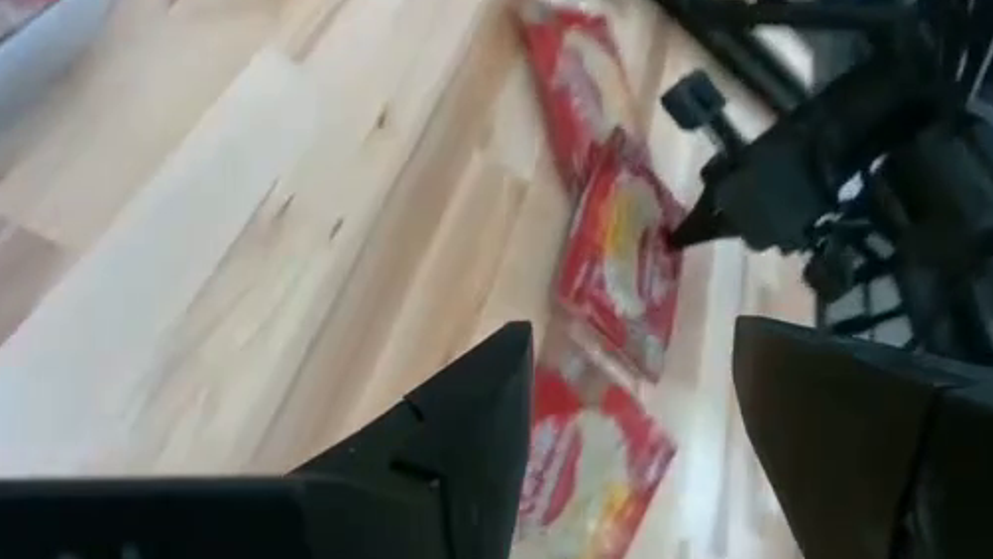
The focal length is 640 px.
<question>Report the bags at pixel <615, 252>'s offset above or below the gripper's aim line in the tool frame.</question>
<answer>Down 4.5 inches.</answer>
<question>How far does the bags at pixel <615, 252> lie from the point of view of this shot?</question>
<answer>~18.4 inches.</answer>
